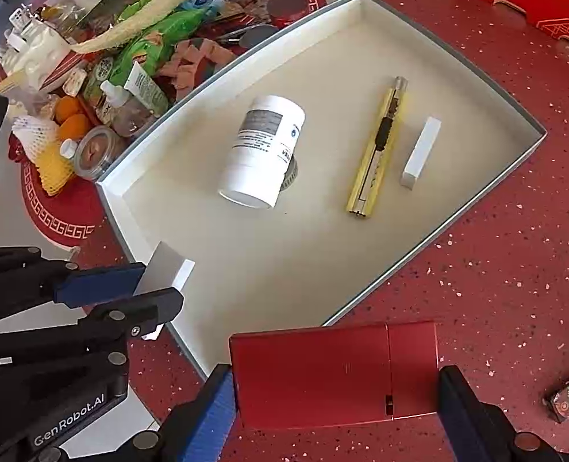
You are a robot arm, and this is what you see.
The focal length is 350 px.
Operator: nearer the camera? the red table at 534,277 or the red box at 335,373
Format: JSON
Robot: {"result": "red box"}
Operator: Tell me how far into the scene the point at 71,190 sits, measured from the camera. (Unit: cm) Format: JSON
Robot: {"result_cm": 60.2}
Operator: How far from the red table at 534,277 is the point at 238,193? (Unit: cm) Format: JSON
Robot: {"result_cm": 20.9}
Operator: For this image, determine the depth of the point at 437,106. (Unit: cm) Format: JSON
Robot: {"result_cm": 25.0}
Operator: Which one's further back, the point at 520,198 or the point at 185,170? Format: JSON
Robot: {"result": "point at 185,170"}
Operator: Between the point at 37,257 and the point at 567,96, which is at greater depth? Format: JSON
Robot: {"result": "point at 567,96"}
